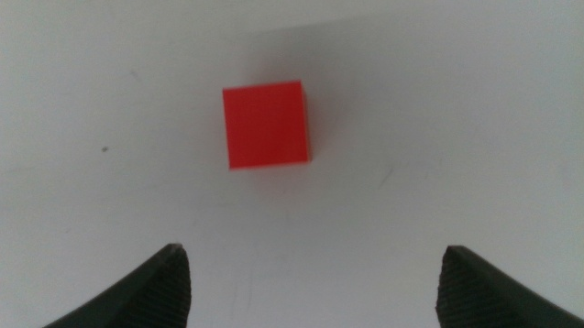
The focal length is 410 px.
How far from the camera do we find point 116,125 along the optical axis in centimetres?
31.8

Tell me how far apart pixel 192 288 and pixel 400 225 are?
0.158 metres

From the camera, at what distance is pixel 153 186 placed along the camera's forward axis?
315 mm

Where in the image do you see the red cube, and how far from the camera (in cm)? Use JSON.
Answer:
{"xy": [265, 125], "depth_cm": 23.7}

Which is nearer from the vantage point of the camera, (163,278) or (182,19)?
(163,278)

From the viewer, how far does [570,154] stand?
0.284 meters

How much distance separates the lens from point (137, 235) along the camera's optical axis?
316 mm

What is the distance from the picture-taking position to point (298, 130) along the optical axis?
0.236 metres

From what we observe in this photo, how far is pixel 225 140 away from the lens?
0.310m

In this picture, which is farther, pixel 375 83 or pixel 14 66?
pixel 14 66

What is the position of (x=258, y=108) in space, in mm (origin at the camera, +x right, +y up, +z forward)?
(-19, 32, 237)

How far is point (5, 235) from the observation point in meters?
0.327

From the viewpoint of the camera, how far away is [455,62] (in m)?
0.288

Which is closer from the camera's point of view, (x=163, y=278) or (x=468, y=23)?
(x=163, y=278)

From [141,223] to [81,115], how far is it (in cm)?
9.5

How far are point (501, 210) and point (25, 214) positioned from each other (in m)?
0.356

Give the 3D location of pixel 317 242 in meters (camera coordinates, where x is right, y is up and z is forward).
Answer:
(0.019, -0.057, 0.301)

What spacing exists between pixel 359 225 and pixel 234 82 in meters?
0.139
